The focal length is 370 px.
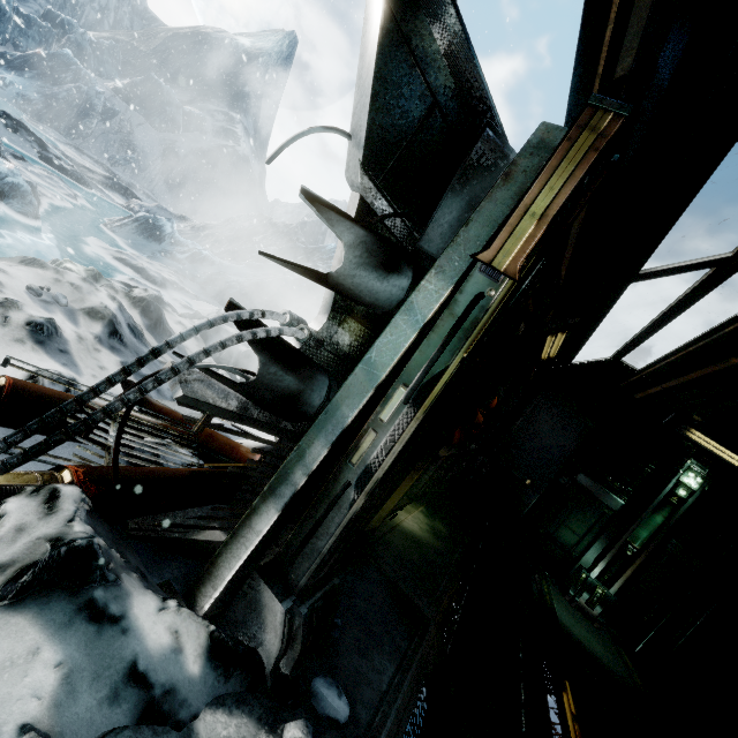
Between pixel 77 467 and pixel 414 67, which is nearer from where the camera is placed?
pixel 414 67

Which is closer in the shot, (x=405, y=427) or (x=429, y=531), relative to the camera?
(x=405, y=427)

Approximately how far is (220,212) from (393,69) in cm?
4588

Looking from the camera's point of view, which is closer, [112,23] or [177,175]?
[177,175]

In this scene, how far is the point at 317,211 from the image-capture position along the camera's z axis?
1654 mm

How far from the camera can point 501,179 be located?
5.18ft

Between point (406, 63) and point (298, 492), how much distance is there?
1.88 m

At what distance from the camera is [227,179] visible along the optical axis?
41.8 m

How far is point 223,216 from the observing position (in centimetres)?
4131

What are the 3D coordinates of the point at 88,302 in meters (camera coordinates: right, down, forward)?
(-2.83, -0.67, 3.72)

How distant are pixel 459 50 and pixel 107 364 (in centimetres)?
356

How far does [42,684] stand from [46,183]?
17.0 m

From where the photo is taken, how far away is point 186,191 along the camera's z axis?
38.5 m

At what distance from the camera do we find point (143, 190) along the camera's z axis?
3172 cm

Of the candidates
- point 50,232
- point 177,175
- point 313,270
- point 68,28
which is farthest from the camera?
point 68,28

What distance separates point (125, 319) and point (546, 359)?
5.51 metres

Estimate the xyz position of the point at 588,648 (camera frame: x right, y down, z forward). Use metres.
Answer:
(3.71, 4.72, 6.23)

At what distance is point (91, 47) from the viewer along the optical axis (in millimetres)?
42969

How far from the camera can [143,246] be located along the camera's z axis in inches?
519

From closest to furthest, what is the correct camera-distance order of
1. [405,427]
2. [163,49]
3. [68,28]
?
1. [405,427]
2. [68,28]
3. [163,49]

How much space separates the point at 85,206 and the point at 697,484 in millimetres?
20557

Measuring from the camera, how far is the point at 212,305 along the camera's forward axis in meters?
12.7

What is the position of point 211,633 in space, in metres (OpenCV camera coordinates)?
(-0.68, 1.14, 1.59)
